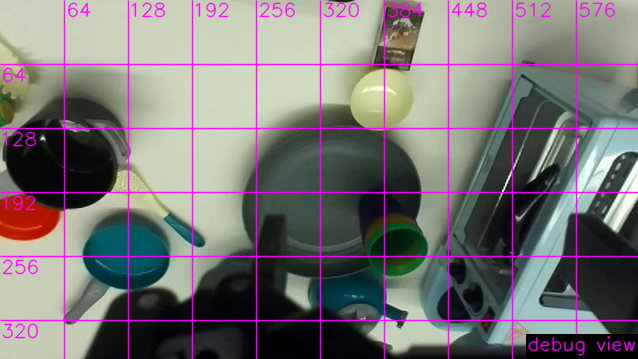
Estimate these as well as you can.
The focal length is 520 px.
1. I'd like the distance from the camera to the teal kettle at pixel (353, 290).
30 inches
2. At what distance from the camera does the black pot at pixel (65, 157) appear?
25 inches
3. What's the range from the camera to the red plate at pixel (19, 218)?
27 inches
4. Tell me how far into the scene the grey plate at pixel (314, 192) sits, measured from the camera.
29 inches
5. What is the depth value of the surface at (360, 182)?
29 inches
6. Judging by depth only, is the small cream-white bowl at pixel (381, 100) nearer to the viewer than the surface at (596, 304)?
No
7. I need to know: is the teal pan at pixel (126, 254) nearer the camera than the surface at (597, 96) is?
No
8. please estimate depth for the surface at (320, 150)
27 inches
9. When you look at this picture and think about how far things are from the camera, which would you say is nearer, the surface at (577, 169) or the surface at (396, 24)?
The surface at (577, 169)
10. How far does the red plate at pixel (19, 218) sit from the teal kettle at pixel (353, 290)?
18 inches
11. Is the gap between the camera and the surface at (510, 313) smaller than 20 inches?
No
